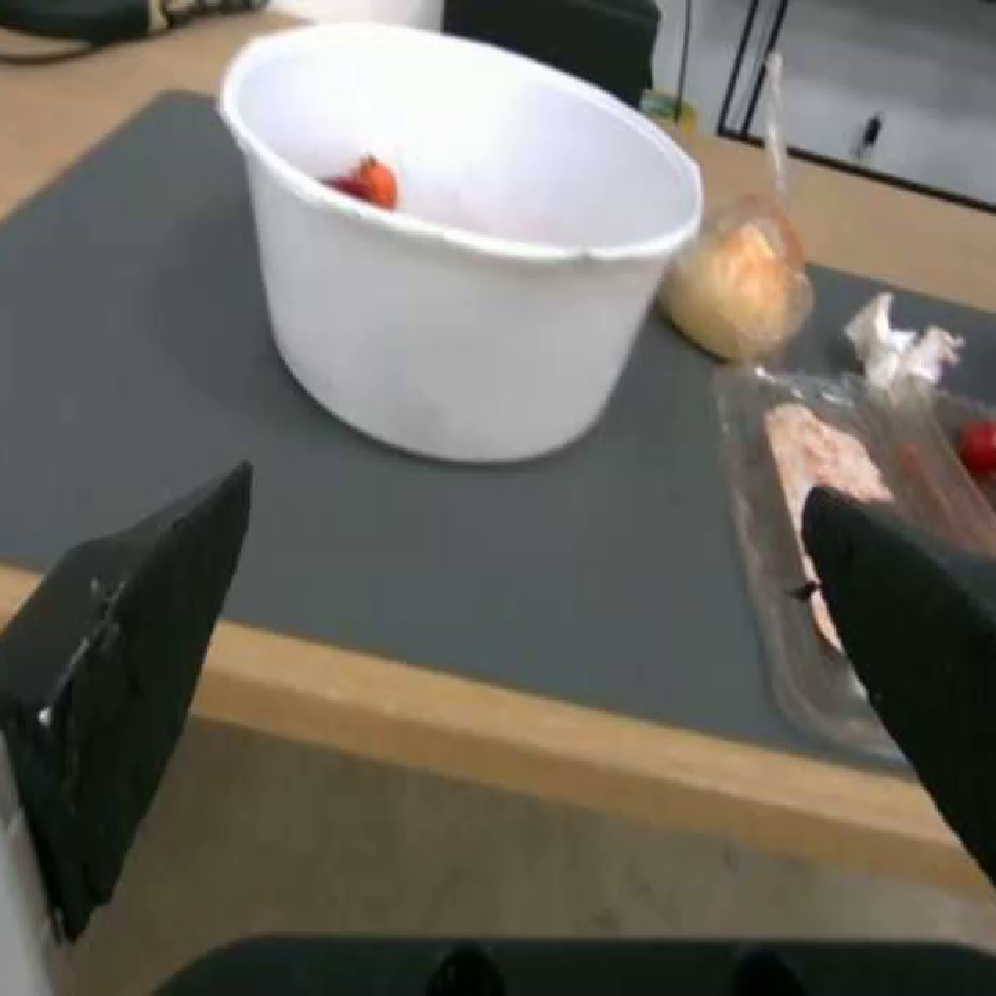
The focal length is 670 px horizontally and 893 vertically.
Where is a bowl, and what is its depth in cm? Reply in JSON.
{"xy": [461, 277], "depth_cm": 24.6}
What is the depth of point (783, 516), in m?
0.333
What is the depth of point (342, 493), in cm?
28.9
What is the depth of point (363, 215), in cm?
23.5
